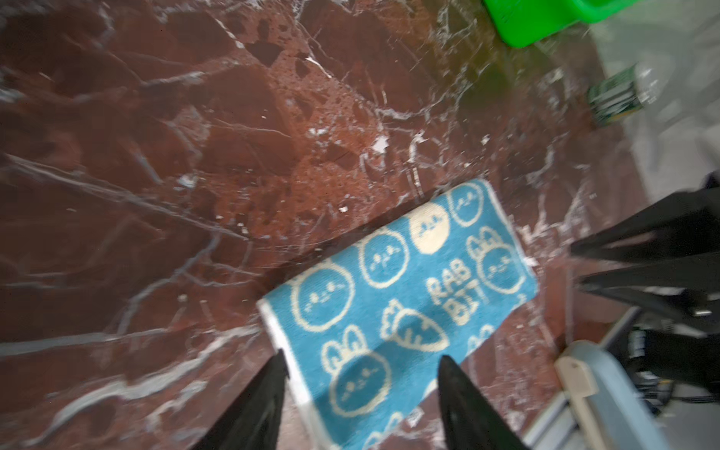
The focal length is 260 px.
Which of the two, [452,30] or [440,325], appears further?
[452,30]

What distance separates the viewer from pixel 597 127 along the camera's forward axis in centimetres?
45.9

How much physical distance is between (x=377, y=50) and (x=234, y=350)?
30.2 cm

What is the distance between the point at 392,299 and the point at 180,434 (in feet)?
0.569

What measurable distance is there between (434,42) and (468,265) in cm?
25.8

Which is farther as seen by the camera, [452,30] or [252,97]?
[452,30]

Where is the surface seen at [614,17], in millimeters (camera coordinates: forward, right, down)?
(515, 513, -390)

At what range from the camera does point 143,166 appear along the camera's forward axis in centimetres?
18.4

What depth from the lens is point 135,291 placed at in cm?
17.3

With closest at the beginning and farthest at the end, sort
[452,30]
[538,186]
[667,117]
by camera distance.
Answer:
[452,30]
[538,186]
[667,117]

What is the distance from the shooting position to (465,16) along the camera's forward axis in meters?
0.351

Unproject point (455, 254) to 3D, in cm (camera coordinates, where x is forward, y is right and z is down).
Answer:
(26.5, 9.8, 2.8)

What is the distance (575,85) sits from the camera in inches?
17.62

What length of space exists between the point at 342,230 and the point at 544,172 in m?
0.326

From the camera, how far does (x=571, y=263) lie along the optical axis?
1.217 feet

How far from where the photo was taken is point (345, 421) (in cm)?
18.2

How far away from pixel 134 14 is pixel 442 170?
0.975 feet

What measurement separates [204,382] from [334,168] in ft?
0.605

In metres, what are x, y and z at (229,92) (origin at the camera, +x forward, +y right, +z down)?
(0.214, -0.108, -0.103)

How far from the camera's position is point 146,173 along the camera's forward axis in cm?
18.5

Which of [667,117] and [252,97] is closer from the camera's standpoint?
[252,97]

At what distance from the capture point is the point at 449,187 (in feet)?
0.976

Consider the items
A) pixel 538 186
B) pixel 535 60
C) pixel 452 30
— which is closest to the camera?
pixel 452 30
